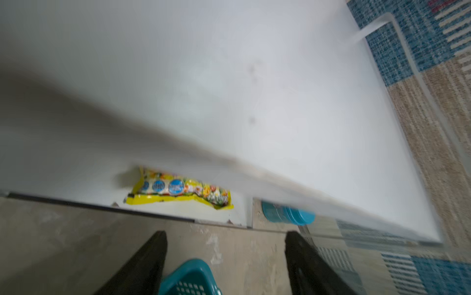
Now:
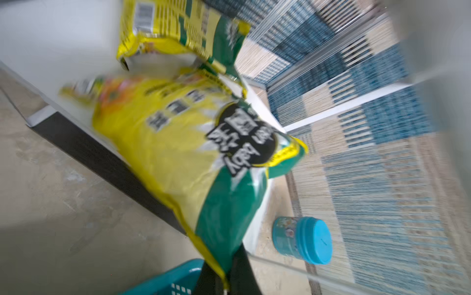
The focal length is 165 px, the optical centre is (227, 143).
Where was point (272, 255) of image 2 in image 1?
[265, 225]
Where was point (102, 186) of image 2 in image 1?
[82, 216]
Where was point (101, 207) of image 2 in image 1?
[87, 236]
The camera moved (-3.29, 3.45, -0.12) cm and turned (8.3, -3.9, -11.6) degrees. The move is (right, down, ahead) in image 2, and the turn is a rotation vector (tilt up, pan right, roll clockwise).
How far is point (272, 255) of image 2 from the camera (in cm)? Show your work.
Same point in image 1: (265, 225)
Lens distortion: small, but non-square pixels can throw off triangulation
Depth by eye ≈ 44.4 cm
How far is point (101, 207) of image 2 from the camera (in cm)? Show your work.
Same point in image 1: (87, 236)
Lens distortion: small, but non-square pixels can throw off triangulation
Depth by eye ≈ 25.3 cm
